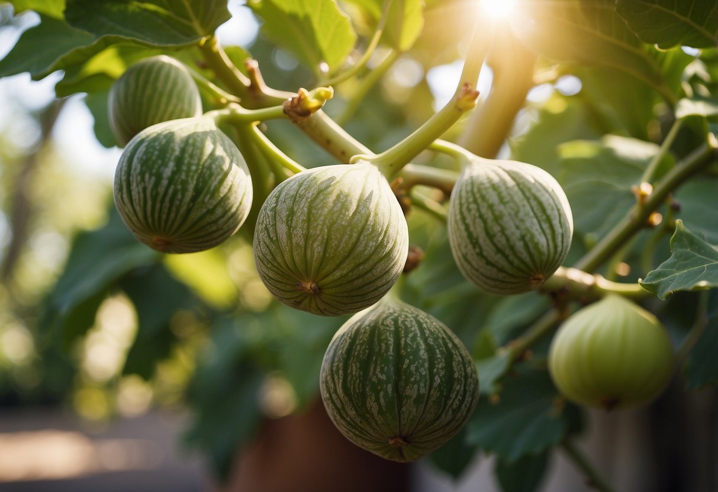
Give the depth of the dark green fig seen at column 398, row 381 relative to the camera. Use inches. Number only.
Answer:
12
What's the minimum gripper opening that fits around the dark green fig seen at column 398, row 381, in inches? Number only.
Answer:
2
